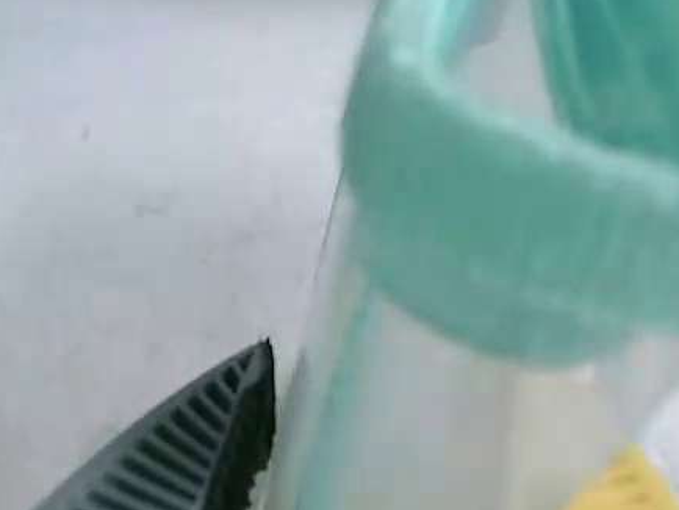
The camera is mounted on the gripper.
Which object has the greater depth, the spot at [373, 0] or the spot at [10, 53]? Answer in a sentence.
=> From the camera's viewpoint, the farther of the spot at [373, 0] and the spot at [10, 53] is the spot at [373, 0].
Could you work out the distance between the spot at [86, 210] and the spot at [197, 341]? Answer in a sentence.
=> The vector from the spot at [86, 210] to the spot at [197, 341] has a length of 93mm.
how far the spot at [157, 116] from the spot at [10, 53]
Answer in a sentence.
=> The distance separating the spot at [157, 116] and the spot at [10, 53] is roughly 103mm.
Report the depth value at the spot at [197, 341]. Answer in a sentence.
=> In camera coordinates, the spot at [197, 341] has a depth of 295mm.
Compared with the spot at [157, 116], is the spot at [93, 313] closer to the camera? Return a boolean.
=> true
The spot at [86, 210] — depth? Tell me briefly.
=> The spot at [86, 210] sits 335mm from the camera.
